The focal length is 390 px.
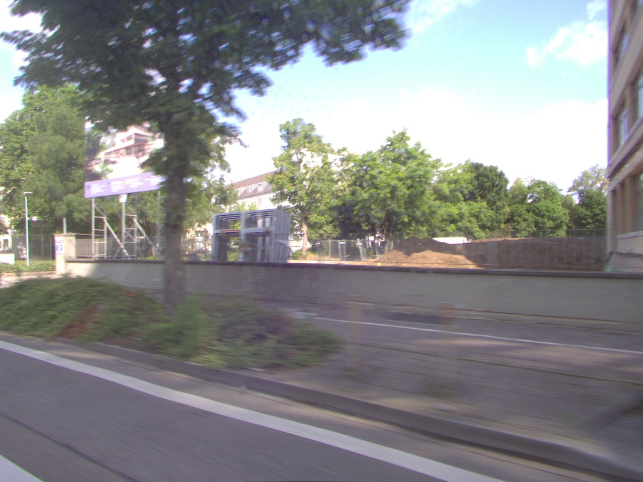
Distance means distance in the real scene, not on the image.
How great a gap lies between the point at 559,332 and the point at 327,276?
190 inches

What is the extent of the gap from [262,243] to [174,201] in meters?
5.00

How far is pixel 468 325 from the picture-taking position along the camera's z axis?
301 inches

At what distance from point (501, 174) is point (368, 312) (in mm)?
66085

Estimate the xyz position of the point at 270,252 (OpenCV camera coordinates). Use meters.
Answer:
(-1.65, 0.35, 12.63)

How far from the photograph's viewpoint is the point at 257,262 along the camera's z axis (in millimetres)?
12164

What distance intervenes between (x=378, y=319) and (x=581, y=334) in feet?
11.3

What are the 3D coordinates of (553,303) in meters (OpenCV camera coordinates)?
(4.21, 1.10, 7.40)

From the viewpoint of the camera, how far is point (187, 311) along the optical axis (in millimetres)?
6820

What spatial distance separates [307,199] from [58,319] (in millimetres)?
35491

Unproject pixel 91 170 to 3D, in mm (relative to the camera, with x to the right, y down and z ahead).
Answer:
(-9405, -2769, 15716)

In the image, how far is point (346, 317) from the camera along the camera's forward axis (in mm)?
8402

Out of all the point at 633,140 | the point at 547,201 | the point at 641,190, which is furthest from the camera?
the point at 547,201

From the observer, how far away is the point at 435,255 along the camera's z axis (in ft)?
83.9

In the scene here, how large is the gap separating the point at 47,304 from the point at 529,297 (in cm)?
944

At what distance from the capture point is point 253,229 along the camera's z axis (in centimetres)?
1242

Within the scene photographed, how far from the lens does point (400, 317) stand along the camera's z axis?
27.6 ft

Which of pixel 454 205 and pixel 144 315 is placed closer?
pixel 144 315

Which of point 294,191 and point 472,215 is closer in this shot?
point 294,191

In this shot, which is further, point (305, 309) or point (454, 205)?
point (454, 205)

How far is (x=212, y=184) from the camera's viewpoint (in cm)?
3257

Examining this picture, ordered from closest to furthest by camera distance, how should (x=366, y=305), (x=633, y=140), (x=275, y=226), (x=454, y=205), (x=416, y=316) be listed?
(x=416, y=316) → (x=366, y=305) → (x=275, y=226) → (x=633, y=140) → (x=454, y=205)

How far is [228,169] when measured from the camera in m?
33.4
